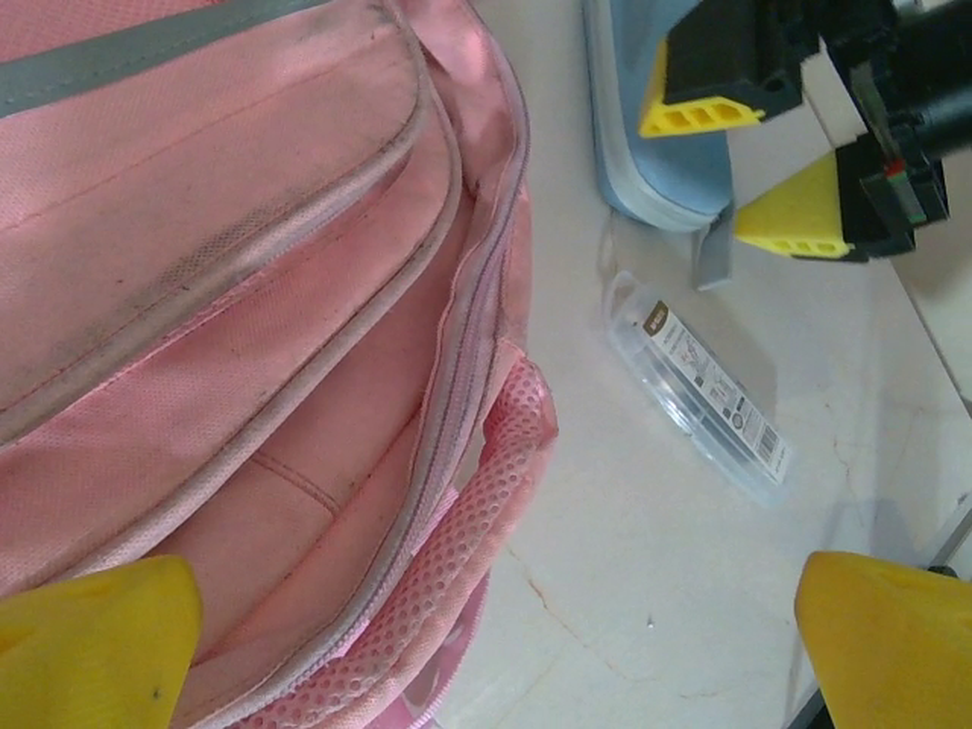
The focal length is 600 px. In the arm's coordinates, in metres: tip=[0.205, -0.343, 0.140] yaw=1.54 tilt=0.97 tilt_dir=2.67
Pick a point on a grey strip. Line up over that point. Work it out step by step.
Grey strip: at (207, 26)
Going straight down, the gripper lands at: (384, 593)
Offset right in the image: about -0.058 m
Offset up in the image: about 0.127 m
Image right, in the arm's axes = (cos(yaw), sin(yaw)) = (cos(1.54), sin(1.54)) = (0.031, 1.000)
Image up, in the arm's axes = (-sin(yaw), cos(yaw)) = (-1.000, 0.031)
Move = offset right * image right + offset up * image up = -0.058 * (0.031, 1.000) + 0.127 * (-1.000, 0.031) = (-0.129, -0.054) m
Target = tip + move = (0.205, -0.343) + (-0.129, -0.054) = (0.076, -0.397) m
Distance to move = sqrt((-0.129)^2 + (-0.054)^2) = 0.140 m
Already lined up (within 0.02 m)? 0.140 >= 0.02, so no
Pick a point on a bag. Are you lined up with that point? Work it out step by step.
Bag: at (265, 211)
Going straight down, the gripper lands at: (384, 593)
Offset right in the image: about -0.038 m
Offset up in the image: about 0.083 m
Image right, in the arm's axes = (cos(yaw), sin(yaw)) = (cos(1.54), sin(1.54)) = (0.031, 1.000)
Image up, in the arm's axes = (-sin(yaw), cos(yaw)) = (-1.000, 0.031)
Move = offset right * image right + offset up * image up = -0.038 * (0.031, 1.000) + 0.083 * (-1.000, 0.031) = (-0.084, -0.035) m
Target = tip + move = (0.205, -0.343) + (-0.084, -0.035) = (0.121, -0.378) m
Distance to move = sqrt((-0.084)^2 + (-0.035)^2) = 0.091 m
Lined up (within 0.02 m)? 0.091 >= 0.02, so no
